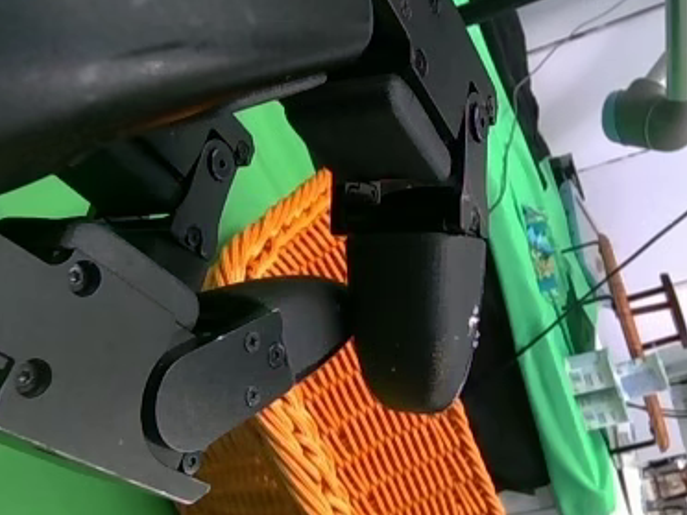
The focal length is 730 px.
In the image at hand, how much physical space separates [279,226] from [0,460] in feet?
0.41

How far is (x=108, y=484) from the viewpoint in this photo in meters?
0.28

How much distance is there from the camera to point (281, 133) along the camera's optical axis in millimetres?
521

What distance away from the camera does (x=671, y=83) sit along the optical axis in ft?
4.33

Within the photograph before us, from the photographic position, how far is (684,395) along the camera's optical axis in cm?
138.4

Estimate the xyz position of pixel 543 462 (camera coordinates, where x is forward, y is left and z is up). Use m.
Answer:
(0.927, -0.259, -0.265)

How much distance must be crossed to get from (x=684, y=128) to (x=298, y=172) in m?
1.07

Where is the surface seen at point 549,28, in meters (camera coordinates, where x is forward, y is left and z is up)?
(1.719, -0.496, 0.551)

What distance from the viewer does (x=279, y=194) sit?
48.8cm

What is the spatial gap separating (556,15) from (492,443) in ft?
3.83

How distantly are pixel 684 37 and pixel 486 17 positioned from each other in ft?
2.26

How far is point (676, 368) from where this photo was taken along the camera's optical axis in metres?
1.41

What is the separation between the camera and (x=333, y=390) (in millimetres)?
427

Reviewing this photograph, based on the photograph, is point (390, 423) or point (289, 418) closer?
point (289, 418)

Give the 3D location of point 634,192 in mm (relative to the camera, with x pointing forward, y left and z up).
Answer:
(1863, -763, 170)

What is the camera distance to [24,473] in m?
0.25

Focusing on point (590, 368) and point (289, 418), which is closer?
point (289, 418)

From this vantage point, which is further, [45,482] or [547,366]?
[547,366]

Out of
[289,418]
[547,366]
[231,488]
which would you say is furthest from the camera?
[547,366]

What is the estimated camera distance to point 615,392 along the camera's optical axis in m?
0.95

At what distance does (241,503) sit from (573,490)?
29.64 inches

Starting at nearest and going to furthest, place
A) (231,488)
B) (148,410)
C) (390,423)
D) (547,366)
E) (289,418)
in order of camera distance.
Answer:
(148,410), (289,418), (231,488), (390,423), (547,366)

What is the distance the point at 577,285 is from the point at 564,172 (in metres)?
0.46
